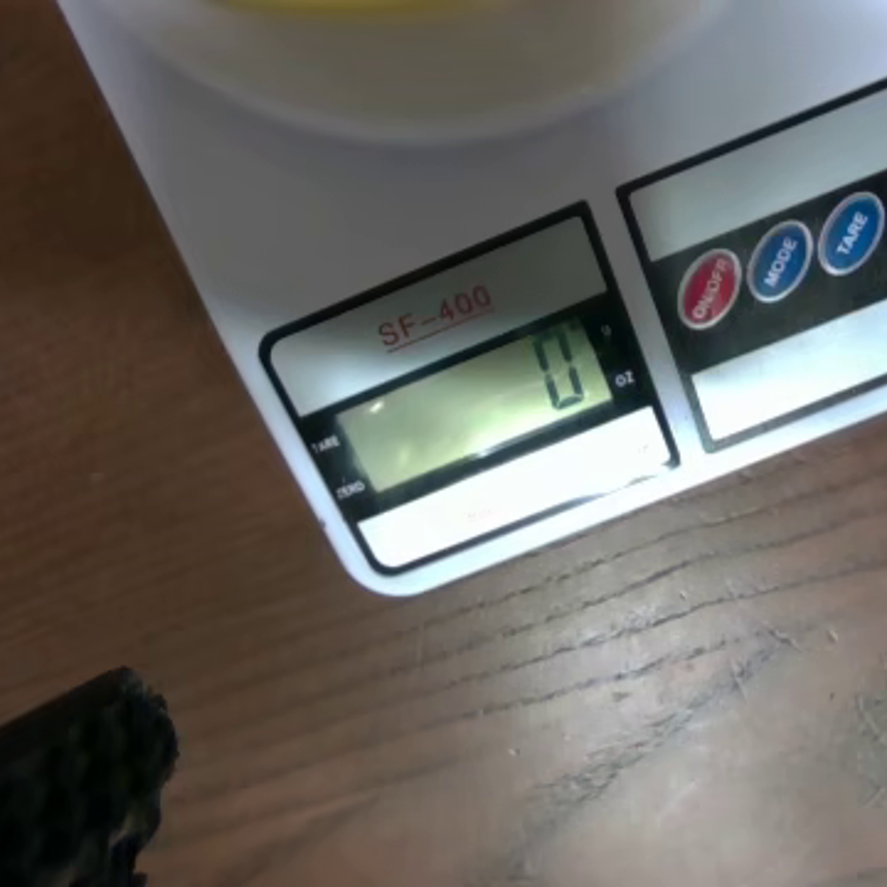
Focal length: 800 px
Compute the lateral displacement of the scale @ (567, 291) from the center of the fingertips. [cm]
Answer:
0.5 right
Would you say the red button is less than 7 centimetres from the gripper's fingertips? (Y/N)
Answer:
N.
Seen from my wrist camera, is the scale above or below my line, and how far in cm?
Answer:
3.1 up
would 10 centimetres of forward travel leave the gripper short of the scale
(Y/N)
Answer:
N.
